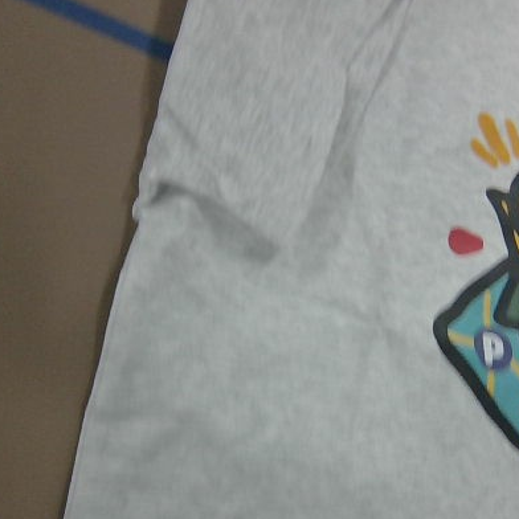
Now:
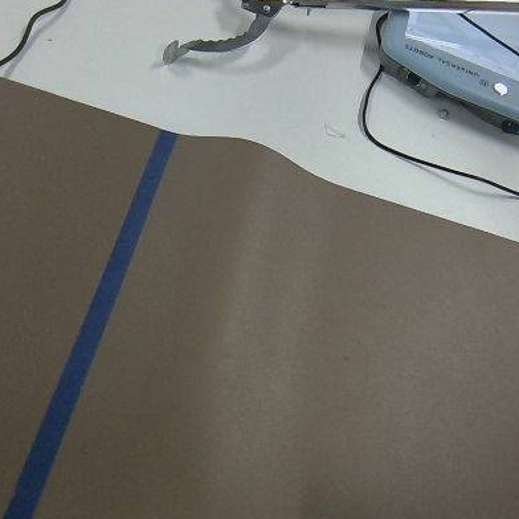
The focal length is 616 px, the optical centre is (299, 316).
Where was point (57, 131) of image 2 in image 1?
out of view
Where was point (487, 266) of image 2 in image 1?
out of view
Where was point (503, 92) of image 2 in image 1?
out of view
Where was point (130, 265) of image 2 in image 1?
out of view
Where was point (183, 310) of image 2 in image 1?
out of view
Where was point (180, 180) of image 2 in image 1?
out of view
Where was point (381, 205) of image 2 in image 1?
out of view
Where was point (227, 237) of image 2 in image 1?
out of view
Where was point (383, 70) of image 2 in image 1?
out of view
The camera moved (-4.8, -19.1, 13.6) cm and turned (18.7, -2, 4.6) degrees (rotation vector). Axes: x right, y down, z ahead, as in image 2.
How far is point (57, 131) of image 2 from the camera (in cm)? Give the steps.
Match in image 1: out of view, so can't triangulate
Depth ≈ 33.1 cm
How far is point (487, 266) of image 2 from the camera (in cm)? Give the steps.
Match in image 1: out of view, so can't triangulate
Depth ≈ 37.1 cm
